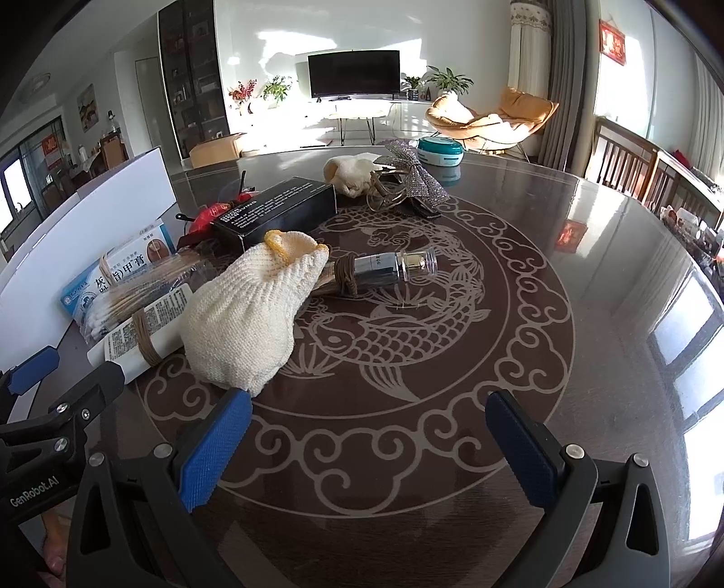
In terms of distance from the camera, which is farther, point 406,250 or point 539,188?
point 539,188

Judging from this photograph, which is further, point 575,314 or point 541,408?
point 575,314

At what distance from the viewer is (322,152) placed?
428mm

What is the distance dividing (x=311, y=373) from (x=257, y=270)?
64 millimetres

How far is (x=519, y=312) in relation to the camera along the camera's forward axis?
0.17 meters

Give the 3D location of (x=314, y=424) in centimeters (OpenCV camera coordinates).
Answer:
(-2.6, 5.6, 12.7)

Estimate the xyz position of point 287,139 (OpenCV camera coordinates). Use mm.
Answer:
(-812, -1741, 2376)

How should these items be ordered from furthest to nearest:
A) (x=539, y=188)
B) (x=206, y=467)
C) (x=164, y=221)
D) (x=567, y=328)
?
(x=539, y=188), (x=164, y=221), (x=567, y=328), (x=206, y=467)

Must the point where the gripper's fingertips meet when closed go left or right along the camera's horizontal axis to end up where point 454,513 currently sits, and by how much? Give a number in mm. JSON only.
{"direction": "right", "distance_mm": 38}

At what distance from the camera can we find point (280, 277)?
0.14m

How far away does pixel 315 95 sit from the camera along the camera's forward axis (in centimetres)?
212.0

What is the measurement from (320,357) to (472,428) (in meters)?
0.09

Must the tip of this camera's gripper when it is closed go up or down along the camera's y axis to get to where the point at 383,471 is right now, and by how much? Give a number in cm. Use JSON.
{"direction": "down", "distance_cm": 3.6}

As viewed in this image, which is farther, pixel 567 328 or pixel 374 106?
pixel 374 106

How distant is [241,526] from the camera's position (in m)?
0.09

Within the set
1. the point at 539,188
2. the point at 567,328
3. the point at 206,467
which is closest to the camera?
the point at 206,467

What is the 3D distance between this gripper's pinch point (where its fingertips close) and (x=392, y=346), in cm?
3.5

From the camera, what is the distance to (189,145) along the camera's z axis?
7.825 feet

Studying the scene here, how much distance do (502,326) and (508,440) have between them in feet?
0.31

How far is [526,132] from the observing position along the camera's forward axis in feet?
4.47

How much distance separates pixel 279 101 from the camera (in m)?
2.15

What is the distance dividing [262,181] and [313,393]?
33.3 centimetres

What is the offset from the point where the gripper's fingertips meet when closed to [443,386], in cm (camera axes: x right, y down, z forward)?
(3.9, 0.3, 1.0)

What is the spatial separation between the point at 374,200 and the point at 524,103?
2.10 metres

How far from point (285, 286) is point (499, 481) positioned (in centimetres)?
14.4

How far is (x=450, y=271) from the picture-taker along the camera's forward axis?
0.20m

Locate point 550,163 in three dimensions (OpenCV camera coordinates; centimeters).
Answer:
(163.4, -131.0, 181.5)
